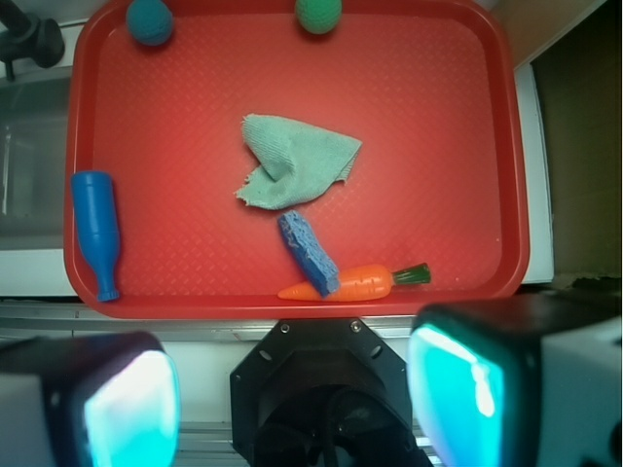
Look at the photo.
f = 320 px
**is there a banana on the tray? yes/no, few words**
No, no banana there.

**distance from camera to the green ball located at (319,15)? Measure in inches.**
10.7 in

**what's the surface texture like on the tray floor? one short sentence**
It has a fine, raised, repeating pattern across it.

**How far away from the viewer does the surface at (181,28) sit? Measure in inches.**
11.6 in

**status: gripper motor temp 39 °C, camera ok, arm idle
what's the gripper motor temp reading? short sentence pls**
The gripper motor temp is 39 °C.

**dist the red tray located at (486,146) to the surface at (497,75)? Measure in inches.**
2.8 in

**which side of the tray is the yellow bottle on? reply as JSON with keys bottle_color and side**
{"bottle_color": "blue, not yellow", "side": "left"}

